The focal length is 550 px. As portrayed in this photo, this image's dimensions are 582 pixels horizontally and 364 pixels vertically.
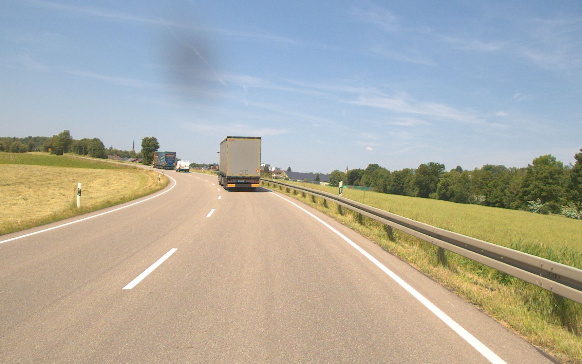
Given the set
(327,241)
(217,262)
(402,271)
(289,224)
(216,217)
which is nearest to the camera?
(402,271)

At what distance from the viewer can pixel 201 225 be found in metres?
16.1

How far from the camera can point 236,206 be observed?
24.5 metres

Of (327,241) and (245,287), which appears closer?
(245,287)

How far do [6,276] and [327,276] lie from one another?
186 inches

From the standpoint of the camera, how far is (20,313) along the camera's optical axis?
236 inches

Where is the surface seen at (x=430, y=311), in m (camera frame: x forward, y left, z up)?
(6.21, -1.58, -1.40)

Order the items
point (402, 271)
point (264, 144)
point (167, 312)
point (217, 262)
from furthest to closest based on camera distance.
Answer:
point (264, 144) > point (217, 262) > point (402, 271) > point (167, 312)

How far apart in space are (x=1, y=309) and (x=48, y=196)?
37.8m

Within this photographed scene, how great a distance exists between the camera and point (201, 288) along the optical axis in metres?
7.42

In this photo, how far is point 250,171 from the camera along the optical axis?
132 feet

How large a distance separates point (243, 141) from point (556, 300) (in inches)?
1384

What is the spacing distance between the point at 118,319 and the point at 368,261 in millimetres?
5057

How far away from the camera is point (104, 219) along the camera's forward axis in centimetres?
1771

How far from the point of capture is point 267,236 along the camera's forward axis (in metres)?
13.4

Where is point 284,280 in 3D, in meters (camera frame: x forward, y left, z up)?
(7.94, 0.09, -1.36)

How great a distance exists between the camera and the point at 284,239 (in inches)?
514

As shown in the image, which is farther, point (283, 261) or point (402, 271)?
point (283, 261)

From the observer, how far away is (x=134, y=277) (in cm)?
797

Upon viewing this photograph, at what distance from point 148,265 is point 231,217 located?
9.76 meters

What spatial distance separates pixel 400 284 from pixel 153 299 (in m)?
3.39

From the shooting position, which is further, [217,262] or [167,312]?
[217,262]

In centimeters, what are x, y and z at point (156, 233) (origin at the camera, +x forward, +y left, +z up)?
(1392, 342, -124)
